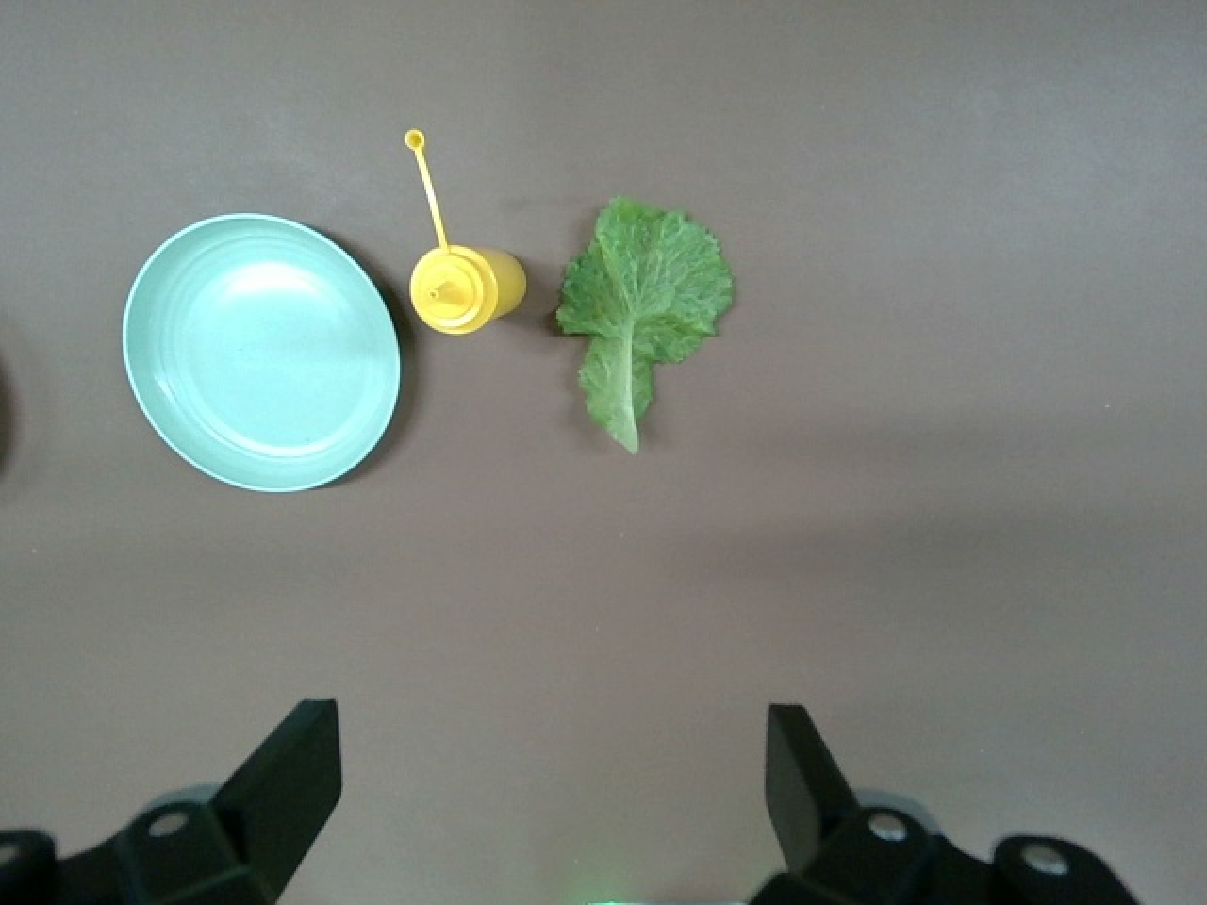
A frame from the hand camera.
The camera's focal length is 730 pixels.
Q1. Please state where the yellow squeeze bottle is relative to the camera as three numbers (x, y, z) in cm, using axes x forward, y left, z up.
A1. (38.3, 7.6, 8.8)

Q2. Compute the position of the green lettuce leaf relative to the camera in cm. Axis convention: x forward, y left, z up.
A2. (51.1, -2.8, 11.5)

